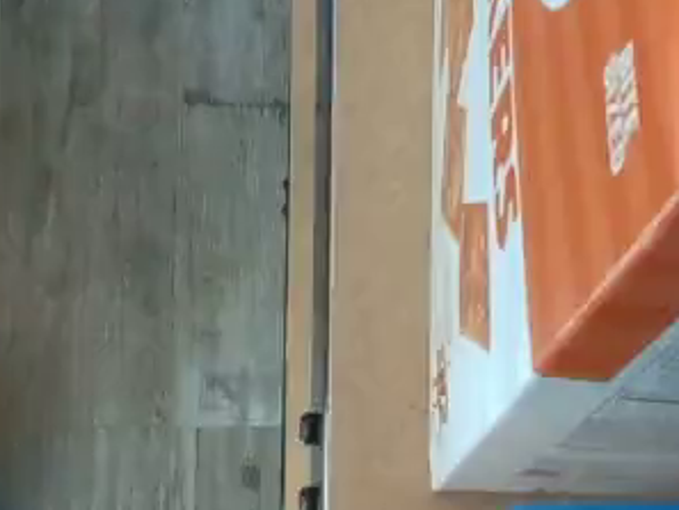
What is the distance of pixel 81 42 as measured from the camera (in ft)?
3.718

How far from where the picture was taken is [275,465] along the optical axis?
1040 mm

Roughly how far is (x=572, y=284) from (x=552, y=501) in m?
0.164

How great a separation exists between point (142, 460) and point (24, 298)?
0.153 meters

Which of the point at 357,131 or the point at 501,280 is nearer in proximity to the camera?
the point at 501,280

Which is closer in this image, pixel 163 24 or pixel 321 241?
pixel 321 241

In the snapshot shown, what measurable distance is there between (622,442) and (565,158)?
8.7 centimetres

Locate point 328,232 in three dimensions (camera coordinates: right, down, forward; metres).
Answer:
(-0.003, -0.006, 0.381)

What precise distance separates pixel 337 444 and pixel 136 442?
2.397ft

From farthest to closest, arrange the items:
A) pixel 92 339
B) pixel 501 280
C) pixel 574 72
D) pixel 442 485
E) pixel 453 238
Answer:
pixel 92 339 → pixel 442 485 → pixel 453 238 → pixel 501 280 → pixel 574 72

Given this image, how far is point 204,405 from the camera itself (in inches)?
41.34

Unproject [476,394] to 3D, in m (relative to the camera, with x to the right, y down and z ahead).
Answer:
(0.026, 0.026, 0.256)

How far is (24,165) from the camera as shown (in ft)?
3.603

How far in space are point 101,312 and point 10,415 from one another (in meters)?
0.099

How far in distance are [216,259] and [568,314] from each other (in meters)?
0.917

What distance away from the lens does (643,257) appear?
0.478 ft

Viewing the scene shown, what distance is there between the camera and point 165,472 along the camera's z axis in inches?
40.67

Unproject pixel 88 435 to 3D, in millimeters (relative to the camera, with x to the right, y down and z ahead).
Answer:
(-184, 133, 1038)

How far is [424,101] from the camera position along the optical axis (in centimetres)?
35.6

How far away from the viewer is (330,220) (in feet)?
1.238

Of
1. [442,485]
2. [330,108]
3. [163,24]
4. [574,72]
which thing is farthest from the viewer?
[163,24]

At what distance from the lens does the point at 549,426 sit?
0.780 ft
